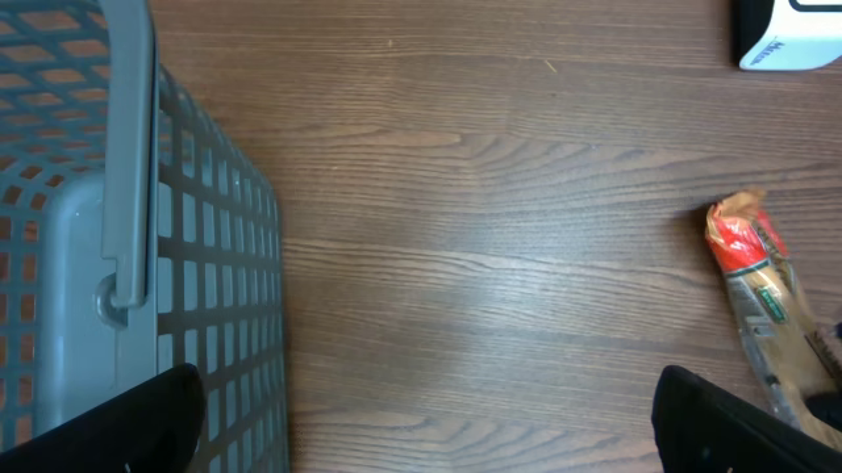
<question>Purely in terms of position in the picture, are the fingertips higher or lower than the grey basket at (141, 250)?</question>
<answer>lower</answer>
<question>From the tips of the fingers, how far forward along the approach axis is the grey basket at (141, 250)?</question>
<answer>7.5 cm</answer>
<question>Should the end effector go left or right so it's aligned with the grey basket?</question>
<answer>left</answer>
